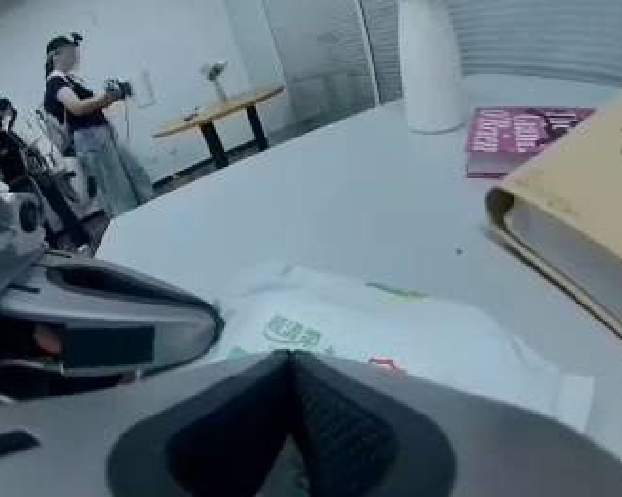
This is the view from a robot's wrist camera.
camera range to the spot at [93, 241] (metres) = 2.508
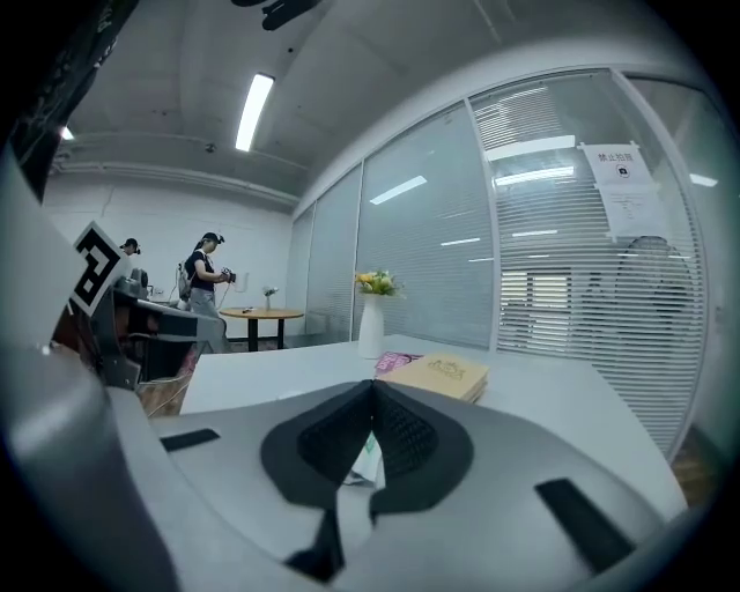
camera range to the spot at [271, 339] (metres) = 3.143
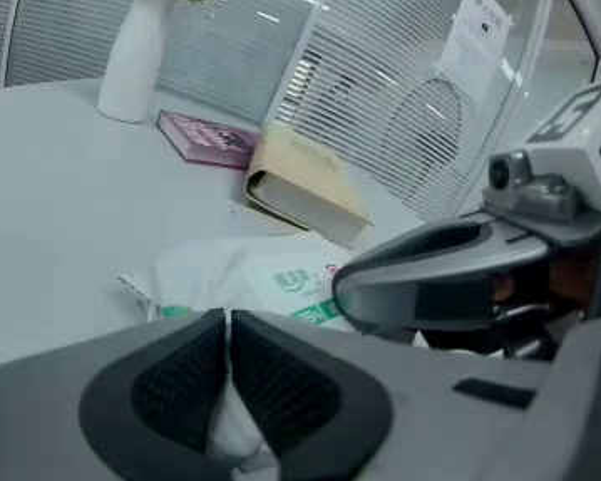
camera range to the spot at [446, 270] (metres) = 0.112
